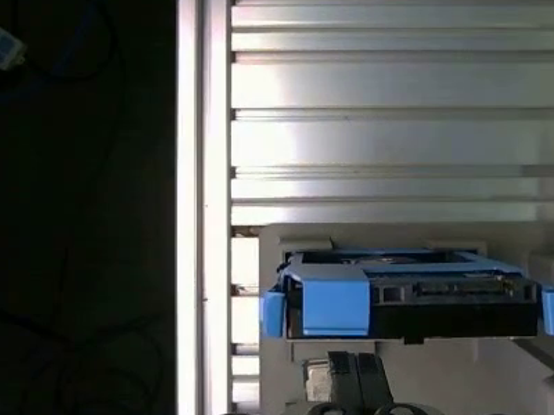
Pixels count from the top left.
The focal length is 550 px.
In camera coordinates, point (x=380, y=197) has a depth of 37.0 centimetres.
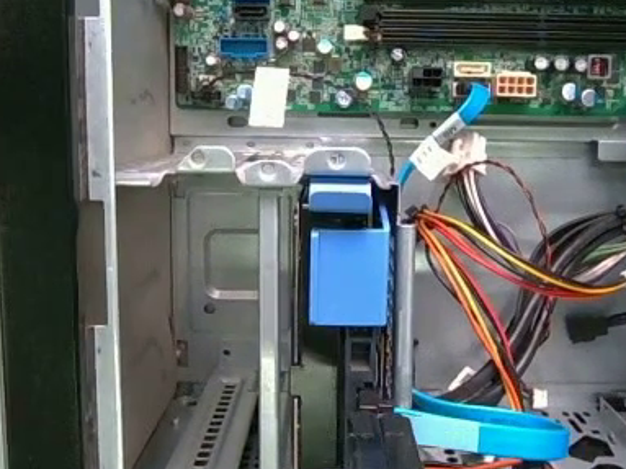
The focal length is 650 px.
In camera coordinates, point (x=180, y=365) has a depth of 34.0 centimetres.
